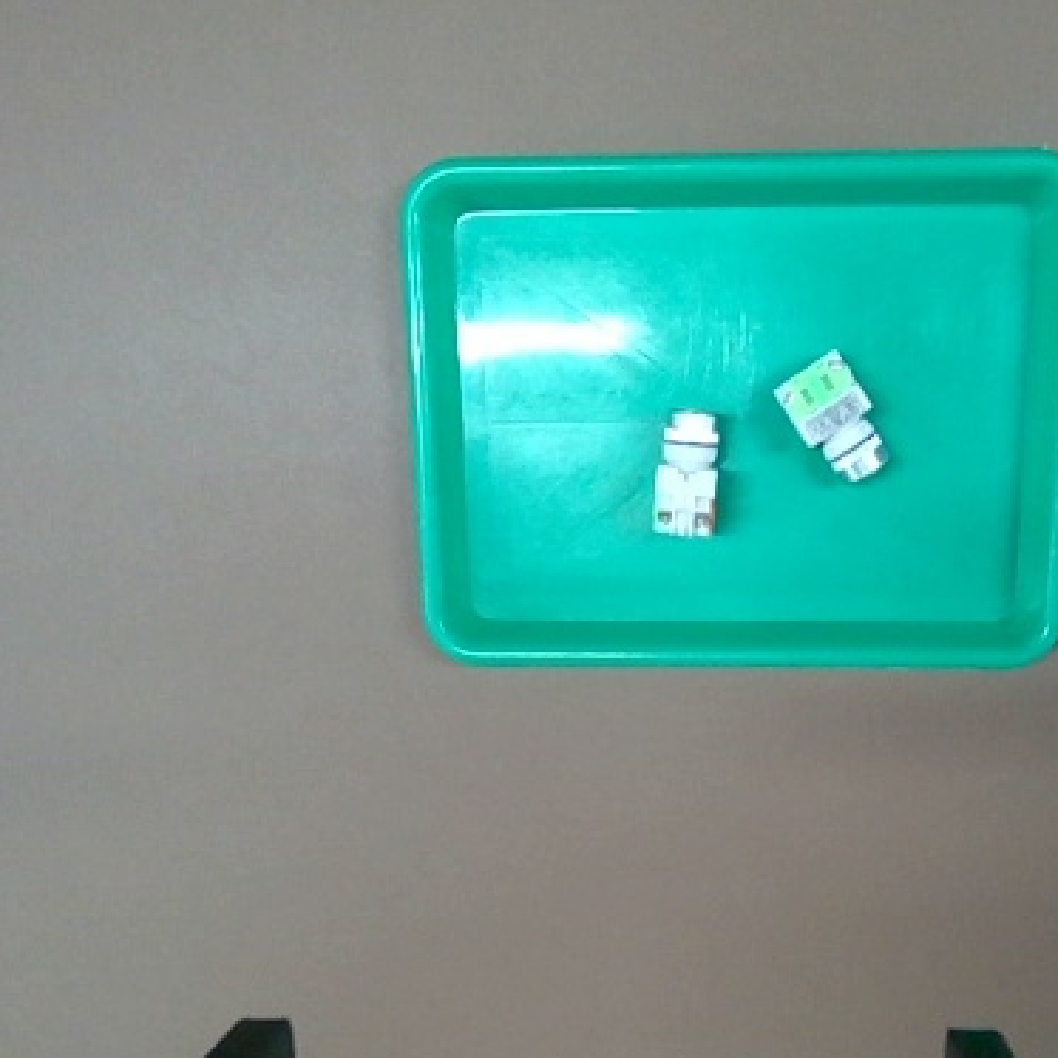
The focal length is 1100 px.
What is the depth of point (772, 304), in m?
0.564
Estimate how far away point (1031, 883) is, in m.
0.633
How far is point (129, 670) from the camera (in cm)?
62.4
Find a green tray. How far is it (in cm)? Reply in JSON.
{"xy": [597, 526], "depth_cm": 59.5}
